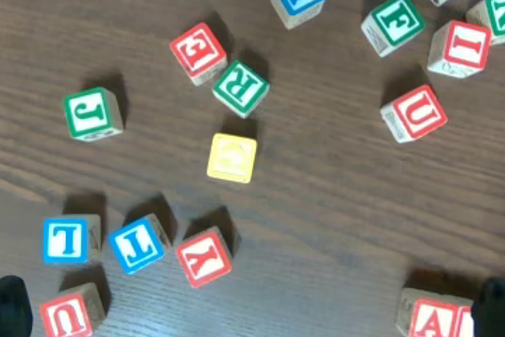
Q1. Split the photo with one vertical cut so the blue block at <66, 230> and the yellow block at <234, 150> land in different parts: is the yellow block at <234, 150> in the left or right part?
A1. right

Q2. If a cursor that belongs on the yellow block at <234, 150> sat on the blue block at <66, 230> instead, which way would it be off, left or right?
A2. left

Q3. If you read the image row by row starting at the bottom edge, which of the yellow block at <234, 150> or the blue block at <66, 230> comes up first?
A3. the blue block

